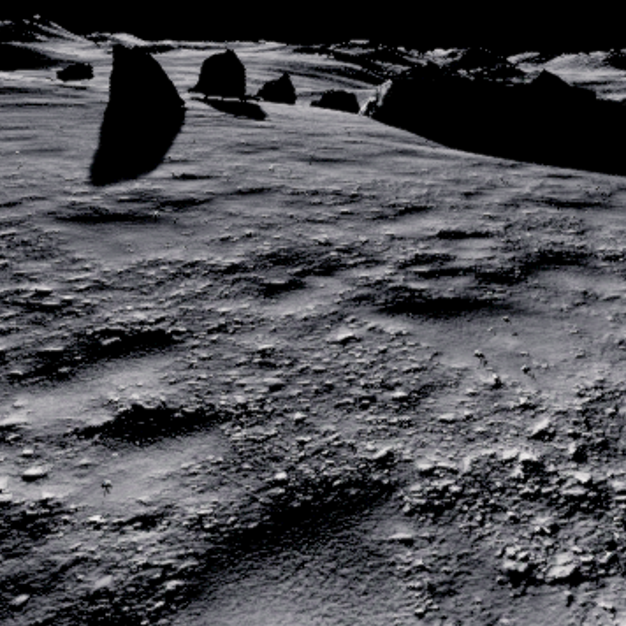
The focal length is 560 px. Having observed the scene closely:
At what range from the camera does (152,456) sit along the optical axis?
3.03 metres

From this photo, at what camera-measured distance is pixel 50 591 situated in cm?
231

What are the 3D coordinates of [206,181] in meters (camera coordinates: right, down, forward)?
(-1.36, -1.74, 8.29)

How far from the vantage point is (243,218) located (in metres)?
6.81

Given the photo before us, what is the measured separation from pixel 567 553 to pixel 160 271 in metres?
4.25

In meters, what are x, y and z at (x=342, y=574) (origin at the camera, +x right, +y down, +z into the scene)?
(0.12, 1.07, 2.23)

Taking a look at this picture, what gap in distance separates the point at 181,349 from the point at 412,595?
8.19 ft

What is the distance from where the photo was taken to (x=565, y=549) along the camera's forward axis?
2.21 m

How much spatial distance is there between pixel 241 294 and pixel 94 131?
8239mm

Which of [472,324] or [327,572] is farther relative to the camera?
[472,324]

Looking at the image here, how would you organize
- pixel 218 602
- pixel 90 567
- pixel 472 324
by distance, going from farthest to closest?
pixel 472 324 > pixel 90 567 > pixel 218 602

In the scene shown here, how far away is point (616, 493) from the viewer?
8.14 feet

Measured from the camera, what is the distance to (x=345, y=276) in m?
5.19

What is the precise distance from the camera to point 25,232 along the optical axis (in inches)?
255

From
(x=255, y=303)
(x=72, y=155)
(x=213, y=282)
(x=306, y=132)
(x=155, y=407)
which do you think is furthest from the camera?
(x=306, y=132)

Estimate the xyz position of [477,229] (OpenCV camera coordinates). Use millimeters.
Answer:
(1915, -951, 6373)

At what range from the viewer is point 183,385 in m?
3.64

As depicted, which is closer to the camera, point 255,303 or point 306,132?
point 255,303

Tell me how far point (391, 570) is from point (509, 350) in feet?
6.87

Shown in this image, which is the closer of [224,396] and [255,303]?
[224,396]

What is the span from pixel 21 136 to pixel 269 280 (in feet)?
25.9

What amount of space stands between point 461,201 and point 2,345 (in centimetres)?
551

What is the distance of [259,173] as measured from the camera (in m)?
8.80
